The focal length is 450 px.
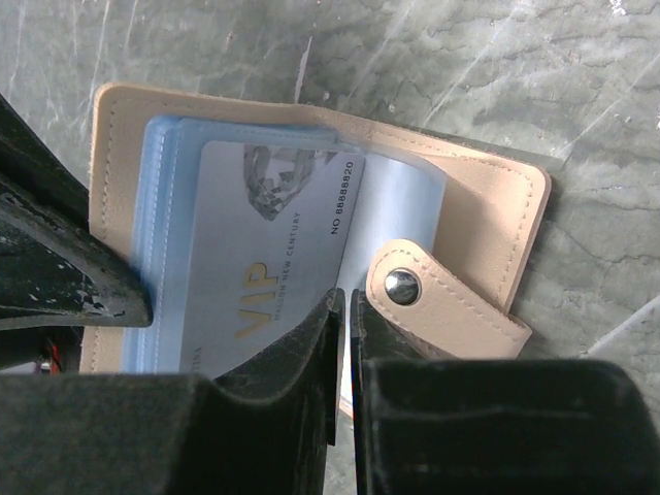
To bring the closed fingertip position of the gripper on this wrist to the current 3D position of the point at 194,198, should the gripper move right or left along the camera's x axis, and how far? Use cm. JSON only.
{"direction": "left", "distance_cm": 4.2}

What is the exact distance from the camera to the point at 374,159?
5.54 inches

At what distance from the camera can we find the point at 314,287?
15.3cm

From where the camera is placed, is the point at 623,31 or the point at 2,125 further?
the point at 2,125

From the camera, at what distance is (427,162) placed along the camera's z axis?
131 millimetres

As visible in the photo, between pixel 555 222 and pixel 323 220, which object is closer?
pixel 555 222

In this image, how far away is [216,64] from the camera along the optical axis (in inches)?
7.83

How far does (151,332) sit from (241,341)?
2.8 centimetres

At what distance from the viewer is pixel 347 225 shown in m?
0.148

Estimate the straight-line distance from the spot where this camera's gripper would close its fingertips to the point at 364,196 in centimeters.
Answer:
3.5

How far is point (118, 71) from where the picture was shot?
0.863 feet

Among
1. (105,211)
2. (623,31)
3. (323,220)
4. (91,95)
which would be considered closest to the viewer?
(623,31)

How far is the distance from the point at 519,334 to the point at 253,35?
150 mm

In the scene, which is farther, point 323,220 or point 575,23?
point 323,220

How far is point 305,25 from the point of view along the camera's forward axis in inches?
6.30

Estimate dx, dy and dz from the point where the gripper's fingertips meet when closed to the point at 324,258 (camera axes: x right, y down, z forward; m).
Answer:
(-0.008, -0.014, 0.001)

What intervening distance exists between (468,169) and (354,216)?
0.041 metres

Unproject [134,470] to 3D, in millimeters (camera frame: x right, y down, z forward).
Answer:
(-13, 15, 31)

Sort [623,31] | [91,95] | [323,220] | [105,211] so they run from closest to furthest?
[623,31] → [105,211] → [323,220] → [91,95]

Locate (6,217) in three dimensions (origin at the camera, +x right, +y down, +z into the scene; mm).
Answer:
(-78, -7, 113)

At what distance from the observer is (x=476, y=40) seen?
118 mm

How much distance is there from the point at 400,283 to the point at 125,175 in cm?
7.8

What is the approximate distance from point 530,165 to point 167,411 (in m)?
0.104

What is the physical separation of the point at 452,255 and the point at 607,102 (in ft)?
0.178

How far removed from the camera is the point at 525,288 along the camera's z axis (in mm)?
117

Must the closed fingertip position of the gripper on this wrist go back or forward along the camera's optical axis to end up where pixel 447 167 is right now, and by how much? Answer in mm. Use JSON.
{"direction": "back", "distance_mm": 22}

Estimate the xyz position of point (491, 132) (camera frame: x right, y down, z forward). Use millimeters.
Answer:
(44, -31, 118)
